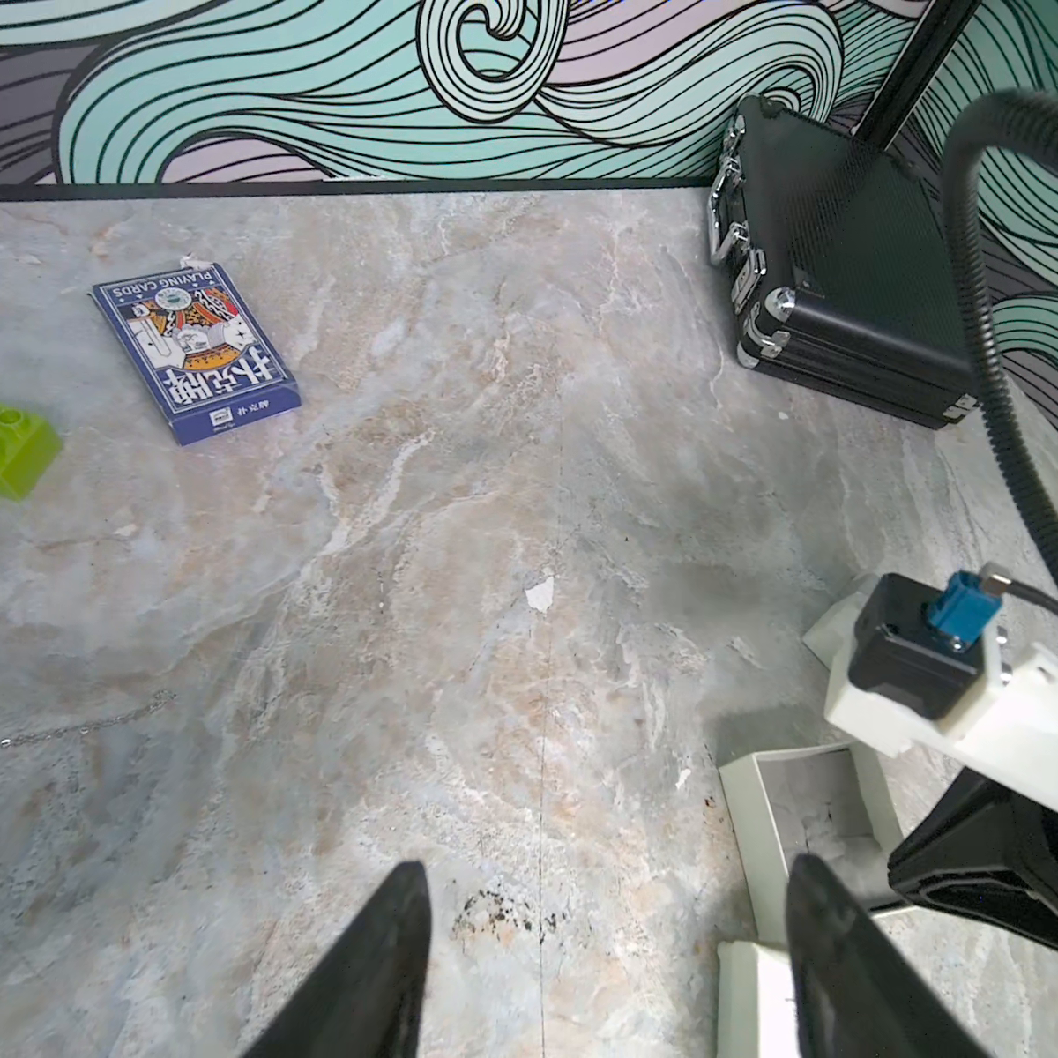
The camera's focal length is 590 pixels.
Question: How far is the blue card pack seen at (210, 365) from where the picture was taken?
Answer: 0.297m

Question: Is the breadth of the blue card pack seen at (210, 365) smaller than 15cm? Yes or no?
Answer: yes

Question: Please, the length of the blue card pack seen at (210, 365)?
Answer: 0.091m

